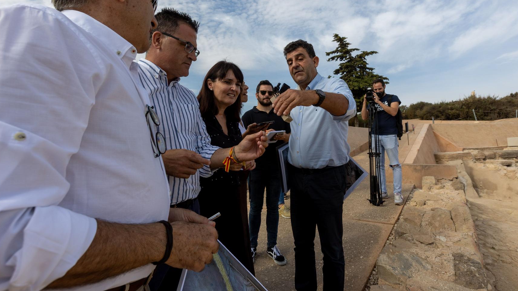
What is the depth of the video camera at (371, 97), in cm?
512.5
